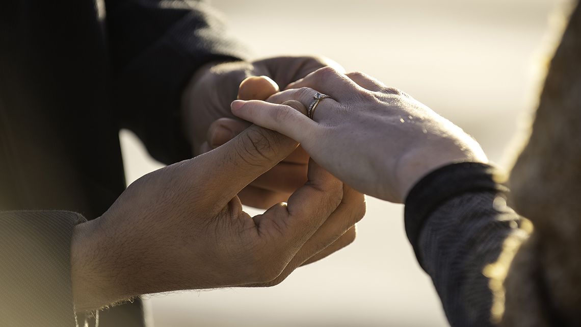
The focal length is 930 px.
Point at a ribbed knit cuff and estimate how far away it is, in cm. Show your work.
Pixel: (445, 191)
Endpoints: (405, 220), (490, 165)
Apparent size = sqrt((490 - 405)^2 + (220 - 165)^2) = 101 px
Actual size: about 9.0 cm
Distance from the camera = focal length * actual size / apparent size = 930 * 9.0 / 101 = 82.9 cm
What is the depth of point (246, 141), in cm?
102.8
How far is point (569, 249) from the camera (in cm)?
68.8
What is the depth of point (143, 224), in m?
1.02
